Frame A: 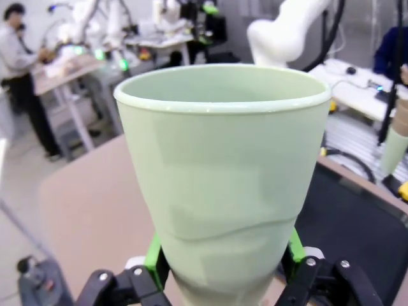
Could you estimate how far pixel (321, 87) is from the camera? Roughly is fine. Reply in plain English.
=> In this image, the depth of pixel (321, 87) is roughly 3 inches.
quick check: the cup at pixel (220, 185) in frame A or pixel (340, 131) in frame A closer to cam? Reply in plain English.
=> Comparing how far the cup at pixel (220, 185) in frame A and pixel (340, 131) in frame A are from the camera, the nearer is the cup at pixel (220, 185) in frame A.
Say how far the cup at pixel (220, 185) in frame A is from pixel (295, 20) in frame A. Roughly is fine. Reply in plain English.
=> Going straight from the cup at pixel (220, 185) in frame A to pixel (295, 20) in frame A covers 27 inches.
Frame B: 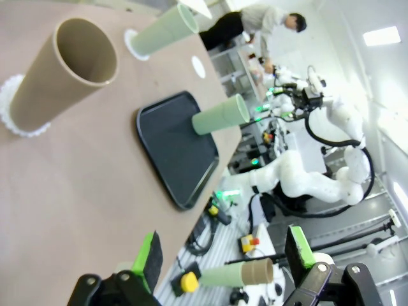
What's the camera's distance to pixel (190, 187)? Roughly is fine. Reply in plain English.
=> Pixel (190, 187) appears at a camera distance of 23 inches.
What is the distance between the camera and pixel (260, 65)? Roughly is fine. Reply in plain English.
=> The estimated depth of pixel (260, 65) from the camera is 92 inches.
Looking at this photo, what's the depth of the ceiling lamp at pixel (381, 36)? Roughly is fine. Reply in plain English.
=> The camera sees the ceiling lamp at pixel (381, 36) at a depth of 84 inches.
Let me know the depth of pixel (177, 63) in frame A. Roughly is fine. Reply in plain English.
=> The camera is separated from pixel (177, 63) in frame A by 100 inches.
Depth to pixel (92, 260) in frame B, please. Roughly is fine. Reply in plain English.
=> The camera's distance to pixel (92, 260) in frame B comes out to 12 inches.
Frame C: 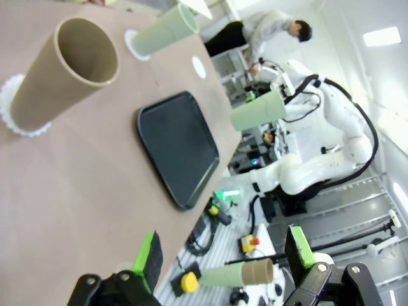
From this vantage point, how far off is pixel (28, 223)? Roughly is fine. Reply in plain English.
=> The distance from the camera to pixel (28, 223) is 9 inches.
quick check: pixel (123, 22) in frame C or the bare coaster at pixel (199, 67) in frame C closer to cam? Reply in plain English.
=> Measured from the camera, the closer of pixel (123, 22) in frame C and the bare coaster at pixel (199, 67) in frame C is pixel (123, 22) in frame C.
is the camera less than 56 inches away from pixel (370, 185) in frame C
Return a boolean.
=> false
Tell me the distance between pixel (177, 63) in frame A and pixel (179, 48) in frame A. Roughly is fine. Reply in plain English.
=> In the real scene, pixel (177, 63) in frame A and pixel (179, 48) in frame A are separated by 19 inches, point to point.
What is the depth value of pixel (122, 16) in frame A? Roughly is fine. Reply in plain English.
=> The camera's distance to pixel (122, 16) in frame A comes out to 62 inches.
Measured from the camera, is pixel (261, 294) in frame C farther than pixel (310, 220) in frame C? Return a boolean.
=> false
